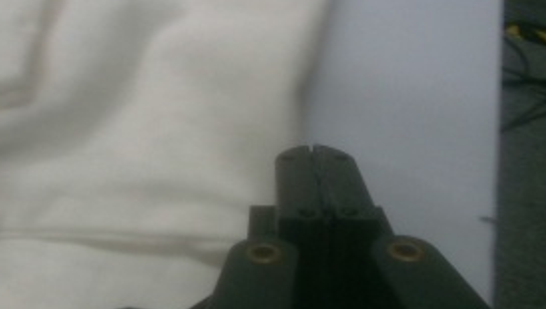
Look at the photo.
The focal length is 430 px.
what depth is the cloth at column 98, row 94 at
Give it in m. 0.123 m.
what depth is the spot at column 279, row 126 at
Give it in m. 0.104 m.
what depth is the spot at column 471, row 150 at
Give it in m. 0.137 m.
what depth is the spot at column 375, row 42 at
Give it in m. 0.155 m.
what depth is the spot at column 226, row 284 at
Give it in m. 0.063 m.
